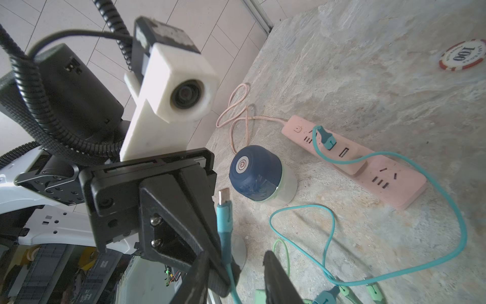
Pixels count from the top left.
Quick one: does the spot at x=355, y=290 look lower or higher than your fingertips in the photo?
Lower.

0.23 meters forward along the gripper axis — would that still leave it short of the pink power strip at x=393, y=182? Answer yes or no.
No.

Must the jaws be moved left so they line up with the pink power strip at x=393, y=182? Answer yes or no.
No.

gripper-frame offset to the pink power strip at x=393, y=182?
Right by 0.190 meters / down by 0.024 meters / forward by 0.112 meters.

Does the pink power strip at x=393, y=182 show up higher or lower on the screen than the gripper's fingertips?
Higher.

